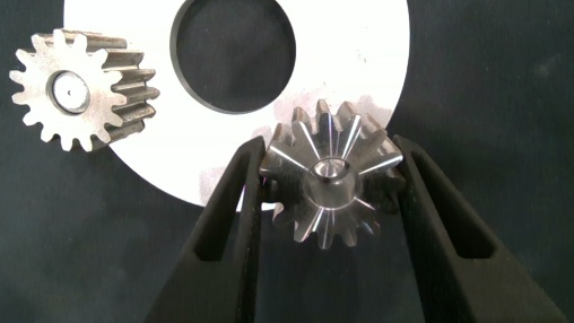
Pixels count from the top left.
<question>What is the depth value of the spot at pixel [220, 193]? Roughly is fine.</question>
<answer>10 cm</answer>
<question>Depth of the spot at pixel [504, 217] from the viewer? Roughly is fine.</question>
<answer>16 cm</answer>
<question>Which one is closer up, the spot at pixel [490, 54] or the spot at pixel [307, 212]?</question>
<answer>the spot at pixel [307, 212]</answer>
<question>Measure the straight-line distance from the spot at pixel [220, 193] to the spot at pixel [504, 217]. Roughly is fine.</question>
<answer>14 cm</answer>
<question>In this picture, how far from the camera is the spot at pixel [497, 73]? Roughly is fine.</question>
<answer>15 cm</answer>
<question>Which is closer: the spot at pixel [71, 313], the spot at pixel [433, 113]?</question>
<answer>the spot at pixel [433, 113]</answer>
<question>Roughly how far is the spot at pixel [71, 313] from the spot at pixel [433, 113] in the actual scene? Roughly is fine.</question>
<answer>21 cm</answer>
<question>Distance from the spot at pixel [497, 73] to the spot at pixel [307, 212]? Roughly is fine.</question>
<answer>10 cm</answer>
